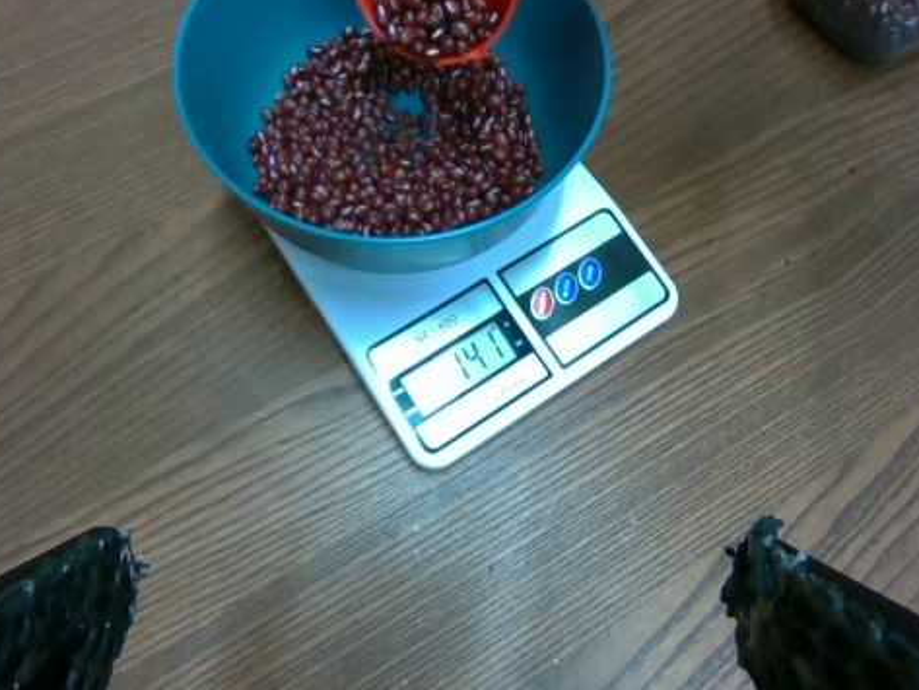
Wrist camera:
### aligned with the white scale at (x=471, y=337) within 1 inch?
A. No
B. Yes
A. No

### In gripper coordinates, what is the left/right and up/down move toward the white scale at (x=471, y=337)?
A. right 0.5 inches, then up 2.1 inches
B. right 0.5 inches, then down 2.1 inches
B. right 0.5 inches, then down 2.1 inches

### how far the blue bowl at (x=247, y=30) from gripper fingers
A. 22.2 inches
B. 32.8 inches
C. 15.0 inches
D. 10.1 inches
D. 10.1 inches

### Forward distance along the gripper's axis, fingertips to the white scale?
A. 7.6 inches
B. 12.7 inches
A. 7.6 inches

